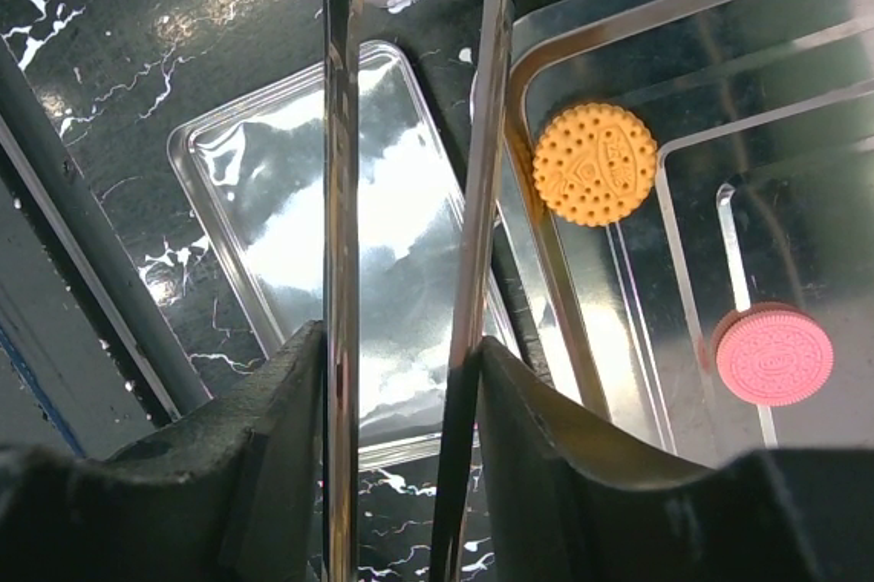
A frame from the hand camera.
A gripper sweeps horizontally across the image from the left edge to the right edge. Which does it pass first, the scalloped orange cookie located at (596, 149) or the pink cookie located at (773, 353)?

the scalloped orange cookie

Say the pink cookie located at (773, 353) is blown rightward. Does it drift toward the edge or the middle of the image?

the edge

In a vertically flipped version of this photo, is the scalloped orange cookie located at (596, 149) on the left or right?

right

